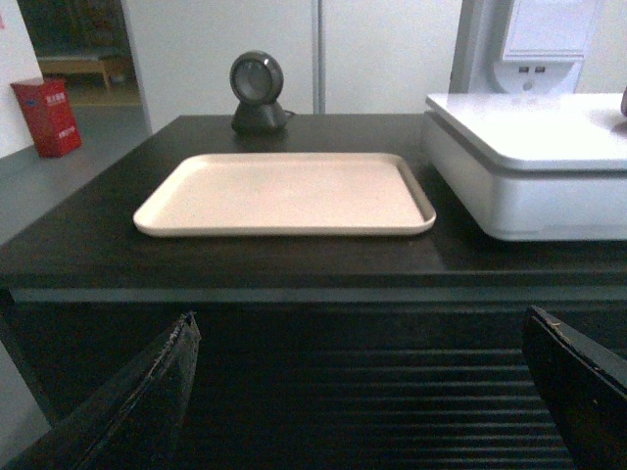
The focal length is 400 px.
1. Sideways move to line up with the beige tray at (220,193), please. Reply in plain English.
For the fingers to line up with the beige tray at (220,193), the hand should shift 130 millimetres to the left.
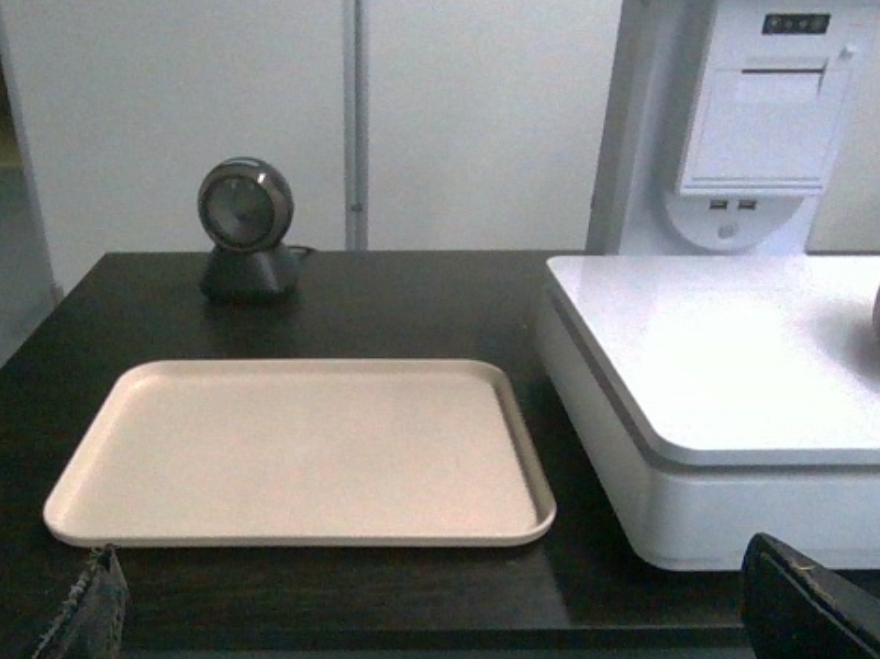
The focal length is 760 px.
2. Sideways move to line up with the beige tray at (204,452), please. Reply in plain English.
For the fingers to line up with the beige tray at (204,452), the hand should shift 114 millimetres to the left.
